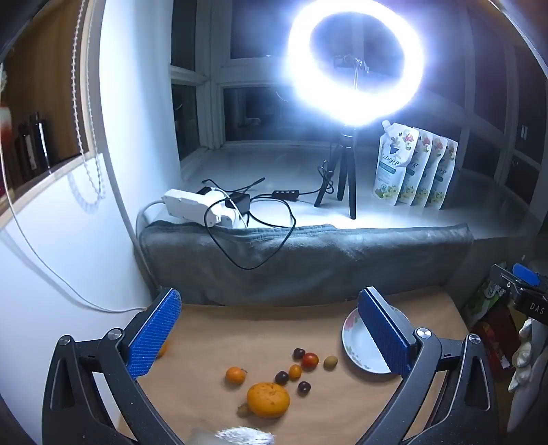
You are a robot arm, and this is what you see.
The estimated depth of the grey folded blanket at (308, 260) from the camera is 38.5 cm.
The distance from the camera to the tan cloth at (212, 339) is 39.7 cm.
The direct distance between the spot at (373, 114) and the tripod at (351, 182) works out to 15.6 cm.
